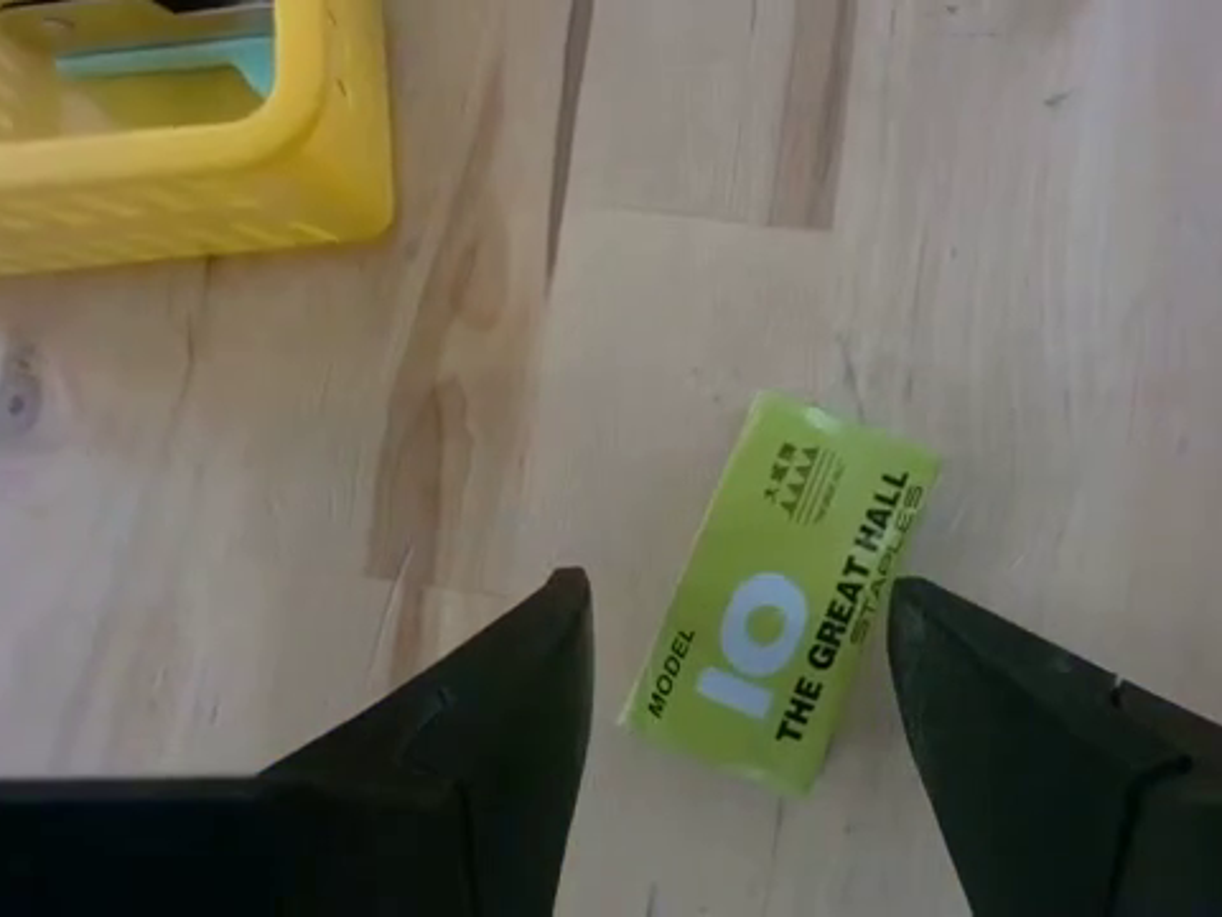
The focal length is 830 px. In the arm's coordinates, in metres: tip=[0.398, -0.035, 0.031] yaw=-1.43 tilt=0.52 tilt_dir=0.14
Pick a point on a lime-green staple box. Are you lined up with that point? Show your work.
Lime-green staple box: pixel (782, 625)
Spot straight below the gripper: (738, 610)
Offset right in the picture ≈ 0.006 m
Offset up in the picture ≈ -0.003 m
Picture right, in the arm's axes = (cos(yaw), sin(yaw)) = (cos(-1.43), sin(-1.43)) = (0.140, -0.990)
Picture up, in the arm's axes = (-sin(yaw), cos(yaw)) = (0.990, 0.140)
Move = offset right × picture right + offset up × picture up = 0.006 × (0.140, -0.990) + (-0.003) × (0.990, 0.140) = (-0.002, -0.006) m
New position = tip + move = (0.398, -0.035) + (-0.002, -0.006) = (0.396, -0.041) m
Distance to move = √((-0.002)² + (-0.006)²) = 0.006 m
Lined up (within 0.02 m)? 0.006 < 0.02, so yes
